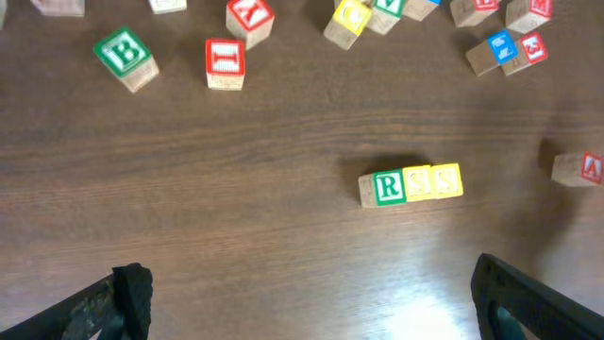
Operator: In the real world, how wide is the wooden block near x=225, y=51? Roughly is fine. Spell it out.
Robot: Three centimetres
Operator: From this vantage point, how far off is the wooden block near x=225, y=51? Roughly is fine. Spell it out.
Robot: Twenty-five centimetres
